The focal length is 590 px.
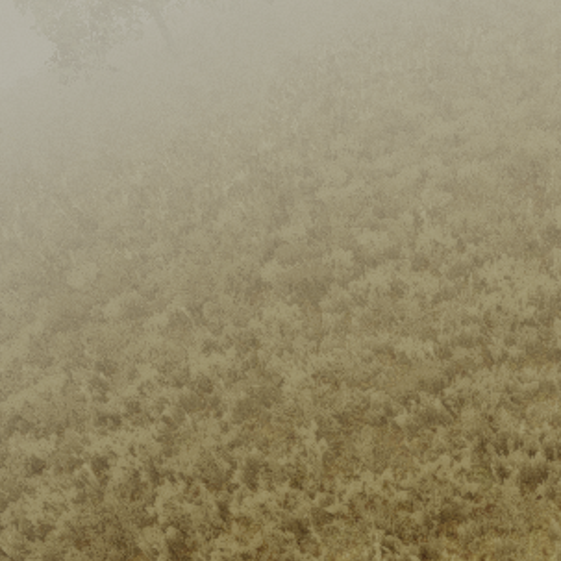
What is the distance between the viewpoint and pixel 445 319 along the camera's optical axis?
6821 mm

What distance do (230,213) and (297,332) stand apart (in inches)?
141

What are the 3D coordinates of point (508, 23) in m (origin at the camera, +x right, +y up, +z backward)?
(4.98, 5.39, -14.28)

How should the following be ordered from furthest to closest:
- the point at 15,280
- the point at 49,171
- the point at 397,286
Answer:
the point at 49,171, the point at 15,280, the point at 397,286

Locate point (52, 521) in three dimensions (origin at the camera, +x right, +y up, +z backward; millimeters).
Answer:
(-2467, -2602, -6046)

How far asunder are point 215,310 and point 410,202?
3.28 meters

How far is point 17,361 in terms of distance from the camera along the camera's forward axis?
29.4 ft

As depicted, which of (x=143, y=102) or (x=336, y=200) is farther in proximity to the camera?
(x=143, y=102)

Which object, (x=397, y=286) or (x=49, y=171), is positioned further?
(x=49, y=171)

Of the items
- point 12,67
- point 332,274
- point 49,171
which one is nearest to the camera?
point 332,274

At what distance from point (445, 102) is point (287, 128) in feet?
10.4

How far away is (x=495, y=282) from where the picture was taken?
6922mm

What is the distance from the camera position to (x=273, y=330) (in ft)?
24.6

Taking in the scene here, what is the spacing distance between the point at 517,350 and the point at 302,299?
336 centimetres

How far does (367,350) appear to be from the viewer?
6828 mm

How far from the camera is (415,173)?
31.5 feet

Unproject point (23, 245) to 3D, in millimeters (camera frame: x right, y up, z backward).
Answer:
(-5689, 654, -13653)

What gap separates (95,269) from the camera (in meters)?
10.9

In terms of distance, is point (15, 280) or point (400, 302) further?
point (15, 280)

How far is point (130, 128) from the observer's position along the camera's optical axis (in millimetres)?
18918

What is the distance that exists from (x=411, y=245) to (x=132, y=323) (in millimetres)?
4437

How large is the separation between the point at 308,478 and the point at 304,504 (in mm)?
769

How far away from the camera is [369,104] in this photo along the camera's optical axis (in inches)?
489
